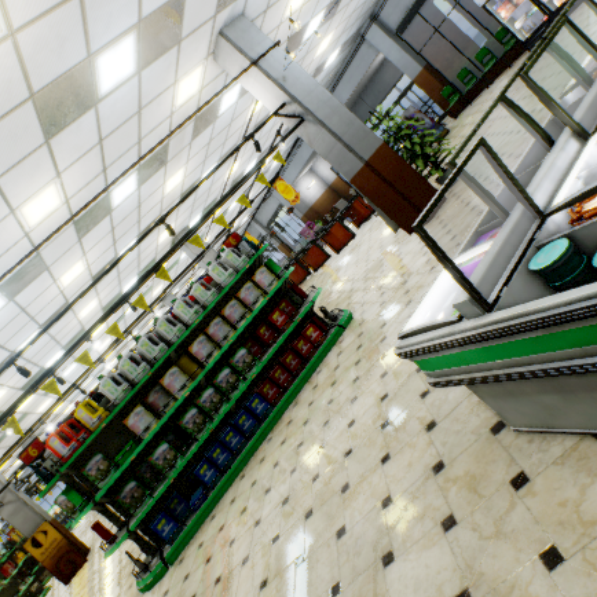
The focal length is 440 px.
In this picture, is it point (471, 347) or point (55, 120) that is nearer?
point (471, 347)

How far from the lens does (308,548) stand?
3.31 m

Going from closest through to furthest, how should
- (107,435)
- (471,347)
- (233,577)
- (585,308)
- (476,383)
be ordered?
(585,308)
(471,347)
(476,383)
(233,577)
(107,435)

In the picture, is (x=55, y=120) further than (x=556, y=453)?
Yes

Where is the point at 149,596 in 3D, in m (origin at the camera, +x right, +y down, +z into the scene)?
(-1.92, 3.81, 5.43)

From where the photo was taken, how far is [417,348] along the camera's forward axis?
2307 millimetres

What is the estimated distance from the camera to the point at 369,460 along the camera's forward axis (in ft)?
11.7

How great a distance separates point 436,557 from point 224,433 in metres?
4.43

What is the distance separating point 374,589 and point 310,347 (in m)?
4.72

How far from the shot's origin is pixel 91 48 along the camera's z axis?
17.0ft

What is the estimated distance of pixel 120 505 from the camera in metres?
6.03

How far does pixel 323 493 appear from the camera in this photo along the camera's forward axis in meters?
3.77

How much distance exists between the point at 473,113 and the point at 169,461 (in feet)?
44.8

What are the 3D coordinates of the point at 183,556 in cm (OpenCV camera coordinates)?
(-149, 331, 549)

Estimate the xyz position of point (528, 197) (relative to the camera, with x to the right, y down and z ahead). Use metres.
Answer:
(1.03, -0.46, 2.11)

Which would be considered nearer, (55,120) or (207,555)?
(207,555)

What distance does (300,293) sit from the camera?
7.93 metres

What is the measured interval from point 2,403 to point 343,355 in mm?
11707

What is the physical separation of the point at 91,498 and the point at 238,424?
7.55ft

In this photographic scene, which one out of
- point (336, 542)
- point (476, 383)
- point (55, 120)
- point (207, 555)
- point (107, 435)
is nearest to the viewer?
point (476, 383)

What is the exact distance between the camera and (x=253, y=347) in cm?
708

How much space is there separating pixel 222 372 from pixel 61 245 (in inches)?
178

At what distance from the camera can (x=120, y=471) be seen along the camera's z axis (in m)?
5.63
